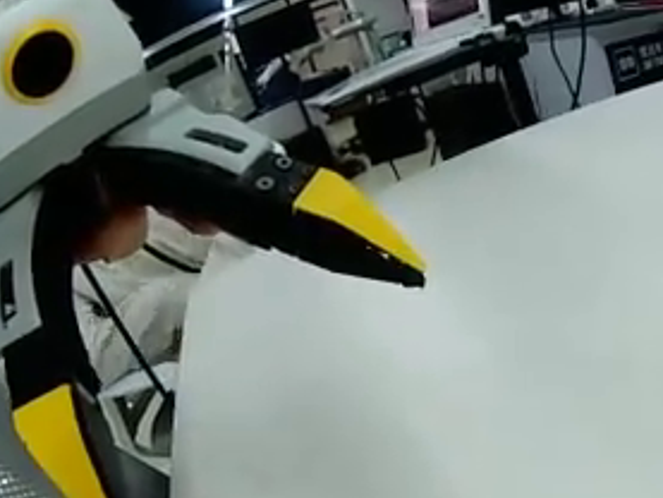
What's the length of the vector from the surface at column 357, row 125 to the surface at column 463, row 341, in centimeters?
367.6 centimeters or so.
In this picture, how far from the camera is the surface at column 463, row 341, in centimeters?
About 23.4 centimeters from the camera.
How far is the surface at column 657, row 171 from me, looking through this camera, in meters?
Looks like 0.313 meters.
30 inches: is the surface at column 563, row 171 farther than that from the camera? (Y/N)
N
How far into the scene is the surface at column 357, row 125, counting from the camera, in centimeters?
I'd say 377.4 centimeters.
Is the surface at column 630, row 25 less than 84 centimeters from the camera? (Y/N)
N
